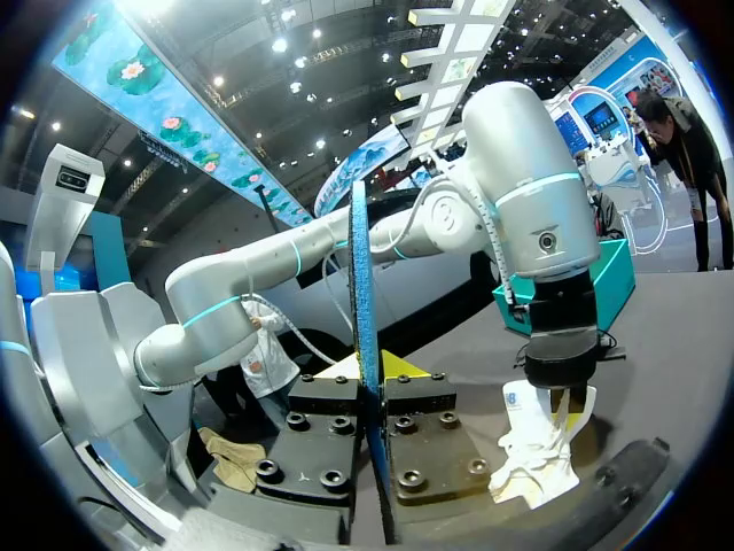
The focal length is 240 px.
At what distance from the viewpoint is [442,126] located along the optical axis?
6.752 metres

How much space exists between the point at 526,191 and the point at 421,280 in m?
2.566

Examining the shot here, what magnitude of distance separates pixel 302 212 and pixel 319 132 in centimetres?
236.0

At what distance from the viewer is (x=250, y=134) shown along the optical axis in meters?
4.692

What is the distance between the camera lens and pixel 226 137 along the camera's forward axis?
421.3 centimetres

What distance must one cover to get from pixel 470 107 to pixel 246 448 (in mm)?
2031

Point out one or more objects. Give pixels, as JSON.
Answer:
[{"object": "white shoe", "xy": [533, 449]}, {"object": "insole", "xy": [361, 264]}]

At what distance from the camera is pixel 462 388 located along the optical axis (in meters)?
0.554

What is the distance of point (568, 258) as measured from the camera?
14.6cm

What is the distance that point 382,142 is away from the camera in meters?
6.536

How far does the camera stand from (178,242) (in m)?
5.568

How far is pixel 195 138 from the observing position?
12.243ft

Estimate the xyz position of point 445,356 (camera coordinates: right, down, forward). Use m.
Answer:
(0.256, 0.322, 0.782)

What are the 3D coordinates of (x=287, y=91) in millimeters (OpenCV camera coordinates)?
(-1895, -3851, 4173)

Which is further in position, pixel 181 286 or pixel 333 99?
pixel 333 99

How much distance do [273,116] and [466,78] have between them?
18.367ft

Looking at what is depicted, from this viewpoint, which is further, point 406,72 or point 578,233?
point 406,72

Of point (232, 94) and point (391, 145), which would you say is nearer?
point (232, 94)
